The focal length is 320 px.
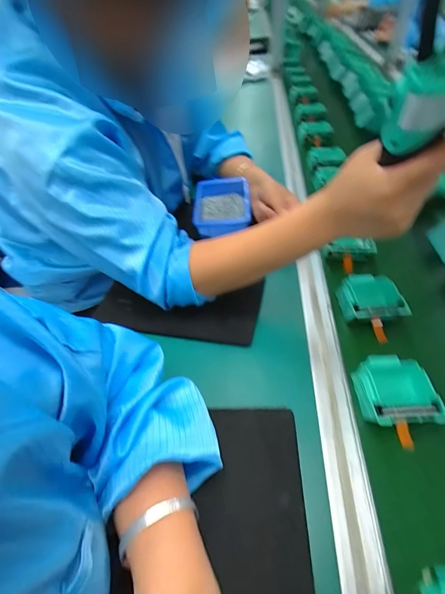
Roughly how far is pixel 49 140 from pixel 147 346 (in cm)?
29.5

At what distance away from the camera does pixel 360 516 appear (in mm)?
297

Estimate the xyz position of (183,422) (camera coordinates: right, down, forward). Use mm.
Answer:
(-35, 114, 287)

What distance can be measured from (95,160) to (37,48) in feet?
0.54

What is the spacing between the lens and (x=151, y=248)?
1.380ft

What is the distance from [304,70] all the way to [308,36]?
78.4cm

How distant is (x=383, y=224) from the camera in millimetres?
311

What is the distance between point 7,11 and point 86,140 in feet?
0.67

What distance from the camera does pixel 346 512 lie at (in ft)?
0.98

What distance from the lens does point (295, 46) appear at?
171.9 cm

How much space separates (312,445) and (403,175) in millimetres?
280

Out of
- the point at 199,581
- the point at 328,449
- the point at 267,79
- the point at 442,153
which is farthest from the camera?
the point at 267,79

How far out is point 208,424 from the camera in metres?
0.30

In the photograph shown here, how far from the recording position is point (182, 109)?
53.2cm

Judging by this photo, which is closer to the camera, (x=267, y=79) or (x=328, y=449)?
(x=328, y=449)

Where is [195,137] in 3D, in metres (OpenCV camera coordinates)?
(-0.058, -0.336, 0.664)

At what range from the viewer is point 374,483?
338mm

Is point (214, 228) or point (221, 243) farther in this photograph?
point (214, 228)

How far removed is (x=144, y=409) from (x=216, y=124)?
22.50 inches

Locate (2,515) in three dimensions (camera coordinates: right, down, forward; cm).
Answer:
(-10.6, 10.6, 15.2)

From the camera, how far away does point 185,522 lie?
0.779ft

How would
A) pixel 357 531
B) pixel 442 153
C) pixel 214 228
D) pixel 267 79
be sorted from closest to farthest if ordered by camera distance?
1. pixel 442 153
2. pixel 357 531
3. pixel 214 228
4. pixel 267 79

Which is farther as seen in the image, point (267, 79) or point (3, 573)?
point (267, 79)
